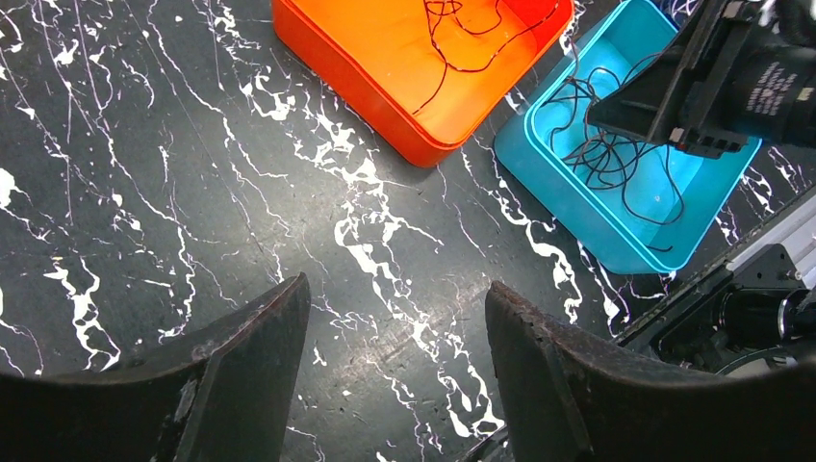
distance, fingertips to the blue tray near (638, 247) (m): 0.270
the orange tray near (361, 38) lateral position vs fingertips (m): left: 0.031
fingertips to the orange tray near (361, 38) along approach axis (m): 0.269
